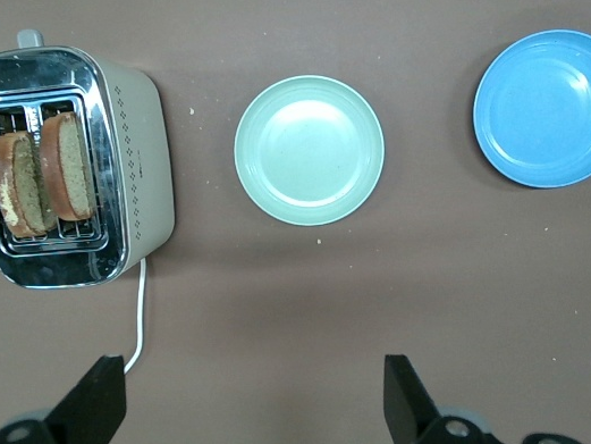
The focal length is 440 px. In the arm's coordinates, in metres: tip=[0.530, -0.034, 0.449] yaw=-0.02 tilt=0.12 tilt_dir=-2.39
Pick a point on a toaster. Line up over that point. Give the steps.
Toaster: at (16, 88)
Where the gripper would land: (303, 188)
Gap right in the image: about -0.280 m
Gap up in the image: about 0.128 m
Image right, in the arm's axes = (cos(yaw), sin(yaw)) = (cos(-0.02), sin(-0.02)) = (1.000, -0.020)
Image up, in the arm's axes = (-sin(yaw), cos(yaw)) = (0.020, 1.000)
Move = gap right * image right + gap up * image up = -0.280 * (1.000, -0.020) + 0.128 * (0.020, 1.000) = (-0.277, 0.134) m
Target = tip + move = (0.530, -0.034) + (-0.277, 0.134) = (0.253, 0.100) m
Distance to move = sqrt((-0.277)^2 + 0.134^2) = 0.308 m
Lined up already (within 0.02 m)? 0.308 >= 0.02, so no
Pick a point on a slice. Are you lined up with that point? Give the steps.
Slice: at (28, 216)
Where the gripper would land: (303, 188)
Gap right in the image: about -0.260 m
Gap up in the image: about 0.004 m
Image right, in the arm's axes = (cos(yaw), sin(yaw)) = (cos(-0.02), sin(-0.02)) = (1.000, -0.020)
Image up, in the arm's axes = (-sin(yaw), cos(yaw)) = (0.020, 1.000)
Move = gap right * image right + gap up * image up = -0.260 * (1.000, -0.020) + 0.004 * (0.020, 1.000) = (-0.260, 0.009) m
Target = tip + move = (0.530, -0.034) + (-0.260, 0.009) = (0.270, -0.025) m
Distance to move = sqrt((-0.260)^2 + 0.009^2) = 0.260 m
Lined up (within 0.02 m)? 0.260 >= 0.02, so no
